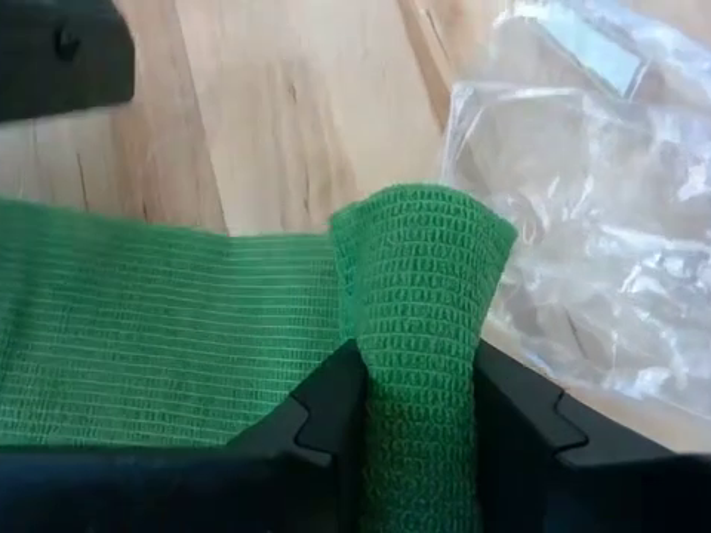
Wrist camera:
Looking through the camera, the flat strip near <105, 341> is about 12 cm away.
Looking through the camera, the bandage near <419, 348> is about 8 cm away.
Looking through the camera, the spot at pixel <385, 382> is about 8 cm away.
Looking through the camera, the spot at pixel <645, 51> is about 20 cm away.
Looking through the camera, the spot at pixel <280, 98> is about 16 cm away.
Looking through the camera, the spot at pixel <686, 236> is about 17 cm away.
